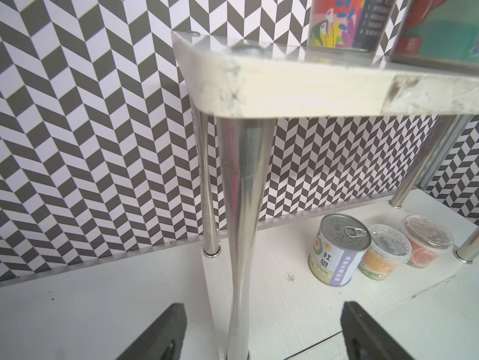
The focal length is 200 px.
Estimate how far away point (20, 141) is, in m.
0.27
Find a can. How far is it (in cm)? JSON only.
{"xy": [343, 236], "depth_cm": 29.4}
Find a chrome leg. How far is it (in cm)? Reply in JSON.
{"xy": [243, 179], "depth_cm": 8.7}
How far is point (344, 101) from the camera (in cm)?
7.5
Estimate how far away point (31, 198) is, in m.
0.31
